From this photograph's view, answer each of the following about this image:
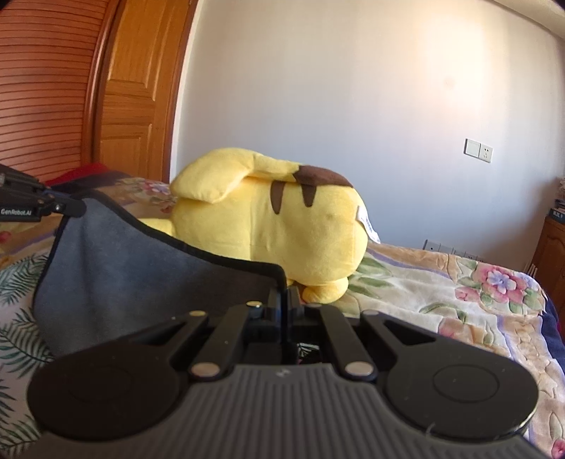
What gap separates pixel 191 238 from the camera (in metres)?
0.46

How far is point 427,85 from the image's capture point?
42.02 inches

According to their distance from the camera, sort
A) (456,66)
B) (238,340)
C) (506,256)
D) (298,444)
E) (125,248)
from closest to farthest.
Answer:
(298,444) < (238,340) < (125,248) < (456,66) < (506,256)

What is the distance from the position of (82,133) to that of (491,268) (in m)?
1.35

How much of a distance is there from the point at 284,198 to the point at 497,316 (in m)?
0.53

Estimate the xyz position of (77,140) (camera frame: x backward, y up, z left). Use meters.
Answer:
(-0.641, 0.311, 0.701)

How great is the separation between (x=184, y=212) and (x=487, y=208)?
145.3 centimetres

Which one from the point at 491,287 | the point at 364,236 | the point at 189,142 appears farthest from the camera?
the point at 189,142

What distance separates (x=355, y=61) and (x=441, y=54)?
1.651 feet

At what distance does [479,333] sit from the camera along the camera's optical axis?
36.1 centimetres

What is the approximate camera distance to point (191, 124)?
5.420 ft

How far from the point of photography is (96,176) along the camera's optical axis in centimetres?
70.7

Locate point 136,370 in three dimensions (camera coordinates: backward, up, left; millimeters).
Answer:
(-51, -34, 36)

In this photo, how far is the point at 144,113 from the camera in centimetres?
138.0

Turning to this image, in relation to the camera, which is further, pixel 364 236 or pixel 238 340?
pixel 364 236

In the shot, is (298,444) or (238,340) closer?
(298,444)

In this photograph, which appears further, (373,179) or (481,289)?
(373,179)

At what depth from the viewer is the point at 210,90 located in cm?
152.1

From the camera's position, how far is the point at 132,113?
1.29 m

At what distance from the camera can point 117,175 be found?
0.80 m

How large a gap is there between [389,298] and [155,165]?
1.71m

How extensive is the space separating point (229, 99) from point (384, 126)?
37.92 inches

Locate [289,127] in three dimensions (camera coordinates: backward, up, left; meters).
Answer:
(-1.418, 0.598, -0.032)
